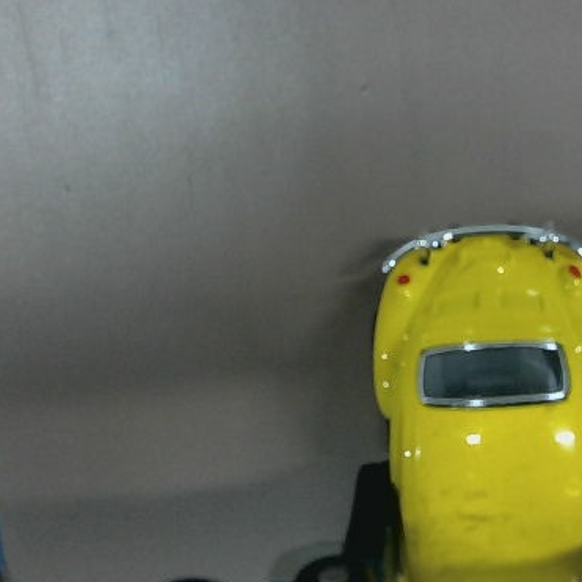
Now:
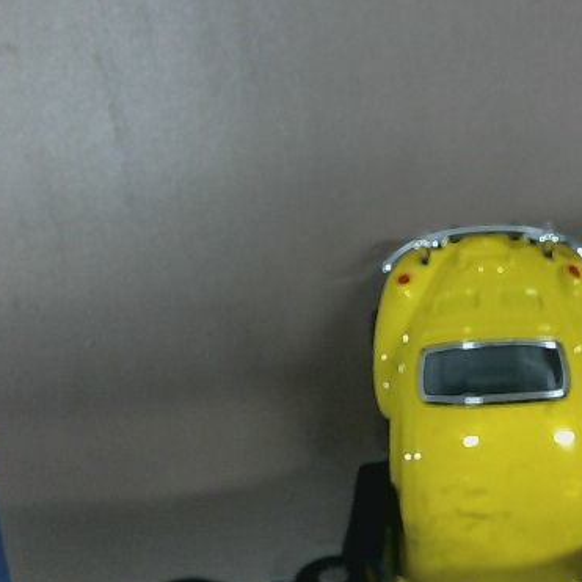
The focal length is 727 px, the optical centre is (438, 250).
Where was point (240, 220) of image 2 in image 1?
[223, 59]
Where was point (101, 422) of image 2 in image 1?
[76, 276]
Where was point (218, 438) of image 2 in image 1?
[198, 293]
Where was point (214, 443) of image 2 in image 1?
[193, 298]
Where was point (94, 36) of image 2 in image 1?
out of view
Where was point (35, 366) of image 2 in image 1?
[8, 215]
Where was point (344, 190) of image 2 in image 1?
[332, 27]
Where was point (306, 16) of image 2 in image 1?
out of view
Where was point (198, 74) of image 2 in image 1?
out of view
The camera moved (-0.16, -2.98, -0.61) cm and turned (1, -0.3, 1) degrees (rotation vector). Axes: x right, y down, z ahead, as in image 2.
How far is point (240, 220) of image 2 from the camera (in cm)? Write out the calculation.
In image 1: (223, 59)
Lens distortion: small
With the camera's turn undone = (223, 59) rotated by (-1, 0.3, -1) degrees = (225, 77)
Shift in y = 77 - 220 = -143 px
Pixels from centre = 77 - 250 = -173 px
Depth = (focal length · move down - pixels from centre · move ahead) / shift = (727 · (-2.98) - (-173) · (-0.61)) / (-143) = (-2166.46 - 105.53) / (-143) = -2271.99 / (-143) = 15.9 cm
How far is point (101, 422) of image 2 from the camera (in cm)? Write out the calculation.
In image 1: (76, 276)
Lens distortion: small
With the camera's turn undone = (76, 276) rotated by (-1, 0.3, -1) degrees = (81, 295)
Shift in y = 295 - 422 = -127 px
Pixels from centre = 295 - 250 = 45 px
Depth = (focal length · move down - pixels from centre · move ahead) / shift = (727 · (-2.98) - 45 · (-0.61)) / (-127) = (-2166.46 - (-27.45)) / (-127) = -2139.01 / (-127) = 16.8 cm
